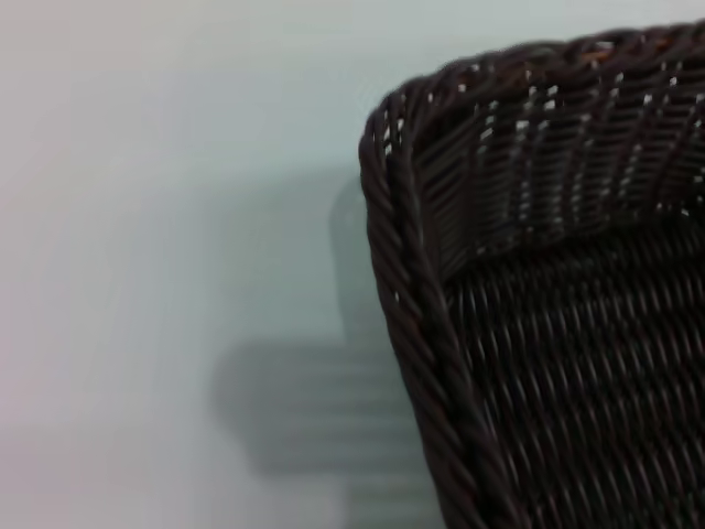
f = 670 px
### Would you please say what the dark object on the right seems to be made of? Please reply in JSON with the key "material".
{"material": "woven wicker or wicker-like strands"}

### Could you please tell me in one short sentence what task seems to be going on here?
The camera seems to be held over an empty basket, perhaps to put something into it, though no object is in view.

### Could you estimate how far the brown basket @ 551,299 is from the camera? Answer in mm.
328 mm

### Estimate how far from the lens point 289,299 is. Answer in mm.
327 mm

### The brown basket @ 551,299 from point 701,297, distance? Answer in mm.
74 mm

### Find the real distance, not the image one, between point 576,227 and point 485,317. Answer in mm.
67 mm

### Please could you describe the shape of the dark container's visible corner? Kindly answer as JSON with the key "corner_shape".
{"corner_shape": "rounded"}

